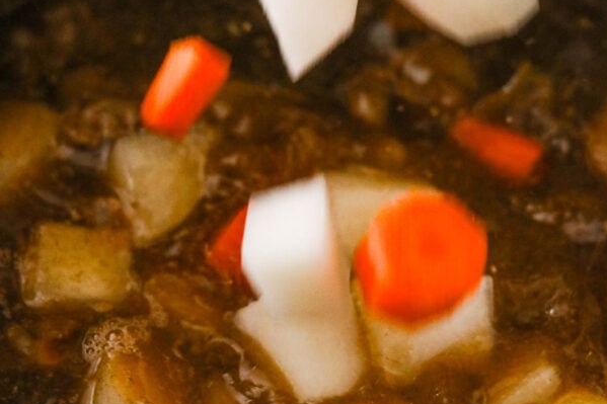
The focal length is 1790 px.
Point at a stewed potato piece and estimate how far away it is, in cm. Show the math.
Pixel: (76, 265)
Edge pixels: (19, 267), (130, 263)
Size in the image = √((130 − 19)² + (267 − 263)²) = 111 px
Real size ≈ 2.2 cm
Distance = focal length × real size ÷ size in the image = 1790 × 2.2 ÷ 111 = 35.5 cm
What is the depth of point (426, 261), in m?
0.337
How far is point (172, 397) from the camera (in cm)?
34.4
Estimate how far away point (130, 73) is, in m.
0.405
